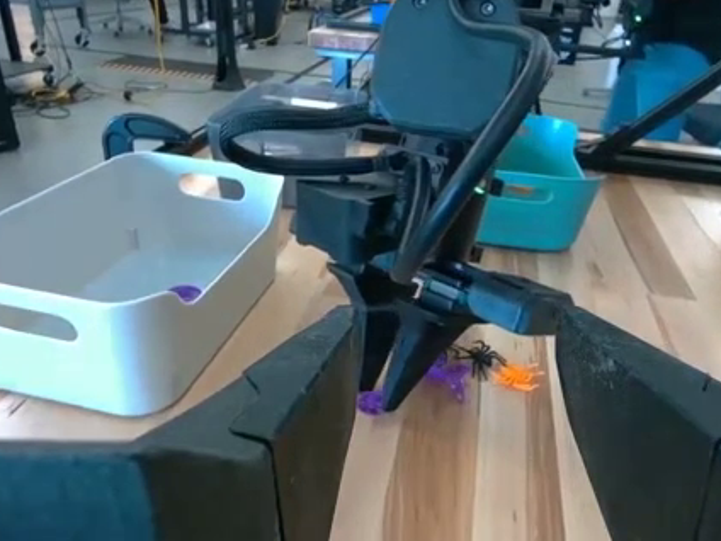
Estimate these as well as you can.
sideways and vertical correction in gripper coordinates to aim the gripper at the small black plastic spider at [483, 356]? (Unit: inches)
right: 1.4 in, down: 5.7 in
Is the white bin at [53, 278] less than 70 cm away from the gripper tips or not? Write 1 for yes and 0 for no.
1
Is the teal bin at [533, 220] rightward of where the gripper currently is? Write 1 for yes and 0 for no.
1
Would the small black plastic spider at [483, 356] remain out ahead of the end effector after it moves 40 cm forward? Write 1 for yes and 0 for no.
0
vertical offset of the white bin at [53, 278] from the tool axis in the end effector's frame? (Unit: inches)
down: 3.8 in
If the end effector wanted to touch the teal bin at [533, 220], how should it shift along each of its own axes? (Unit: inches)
right: 3.7 in, down: 3.7 in, forward: 14.5 in
